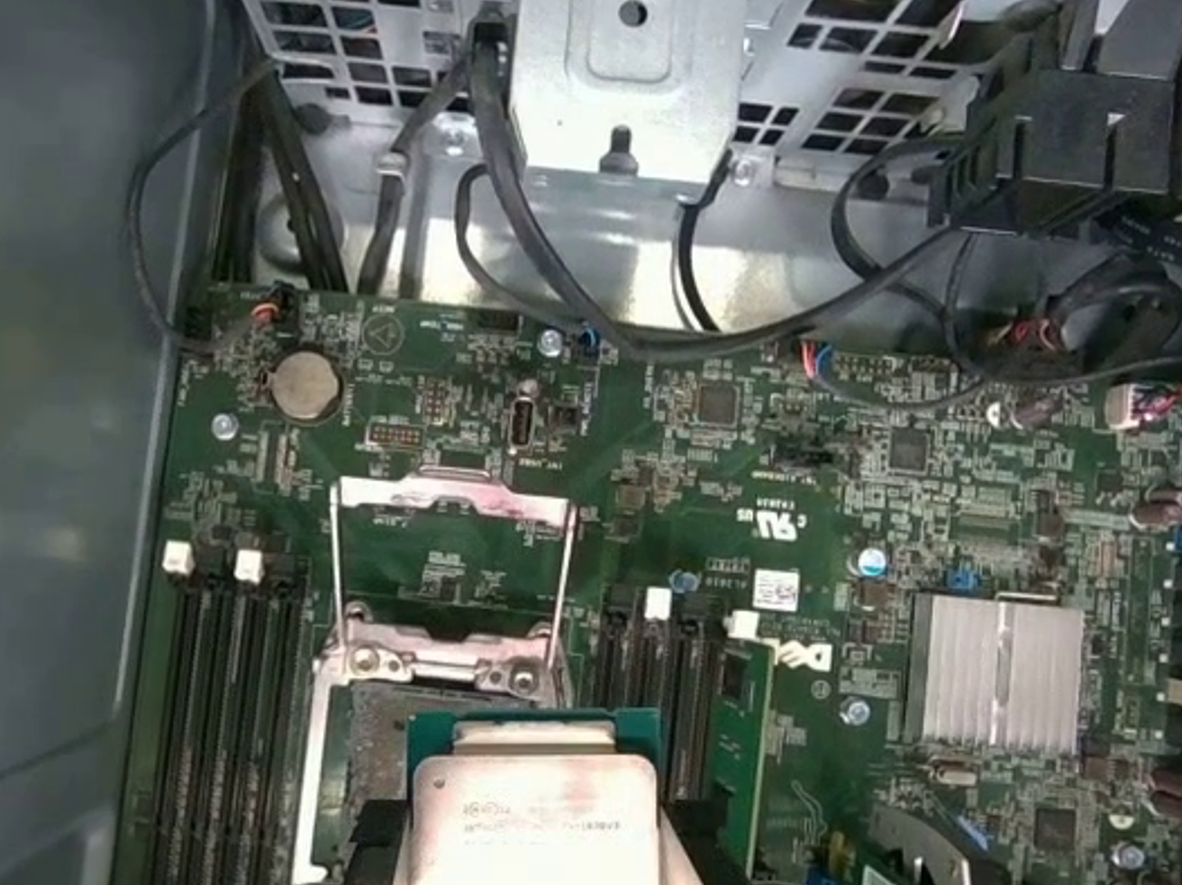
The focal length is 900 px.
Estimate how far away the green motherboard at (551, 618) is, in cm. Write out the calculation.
Physical span ~ 29.9 cm
Edges: (150, 607), (1165, 637)
Span in the image = sqrt((1165 - 150)**2 + (637 - 607)**2) = 1015 px
Distance = focal length * physical span / span in the image = 900 * 29.9 / 1015 = 26.5 cm
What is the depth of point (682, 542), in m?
0.264
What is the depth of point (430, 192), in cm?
28.7
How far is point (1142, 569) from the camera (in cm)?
26.1
